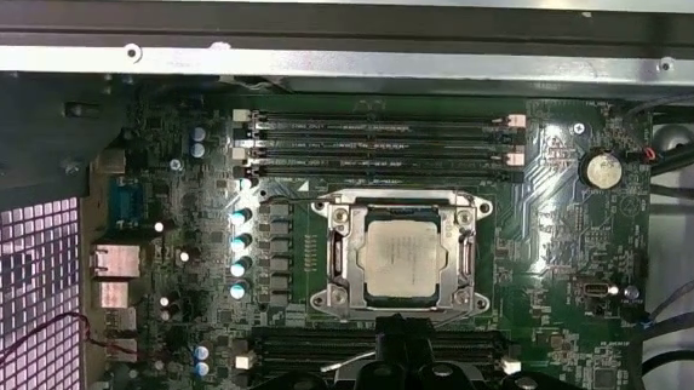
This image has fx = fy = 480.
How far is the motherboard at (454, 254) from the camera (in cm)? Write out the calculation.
True span ~ 30.4 cm
Edges: (101, 261), (646, 251)
Apparent span = sqrt((646 - 101)**2 + (261 - 251)**2) = 545 px
Distance from the camera = focal length * true span / apparent span = 480 * 30.4 / 545 = 26.8 cm
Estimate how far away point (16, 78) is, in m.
0.156
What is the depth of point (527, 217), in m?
0.278
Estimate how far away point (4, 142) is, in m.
0.159
